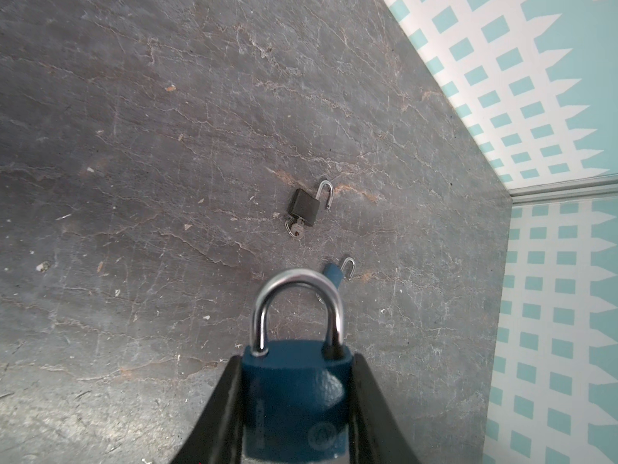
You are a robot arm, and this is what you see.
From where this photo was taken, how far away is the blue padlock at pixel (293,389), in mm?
The camera is 79 mm from the blue padlock at pixel (293,389).
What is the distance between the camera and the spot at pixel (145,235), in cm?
About 19.7 cm from the camera.
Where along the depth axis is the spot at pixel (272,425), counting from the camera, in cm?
About 7.9 cm from the camera.
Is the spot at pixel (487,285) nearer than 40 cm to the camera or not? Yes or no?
no
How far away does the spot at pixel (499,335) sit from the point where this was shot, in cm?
Roughly 62.8 cm from the viewpoint.
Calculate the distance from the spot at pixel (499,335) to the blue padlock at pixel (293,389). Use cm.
Roughly 72.1 cm in a straight line.
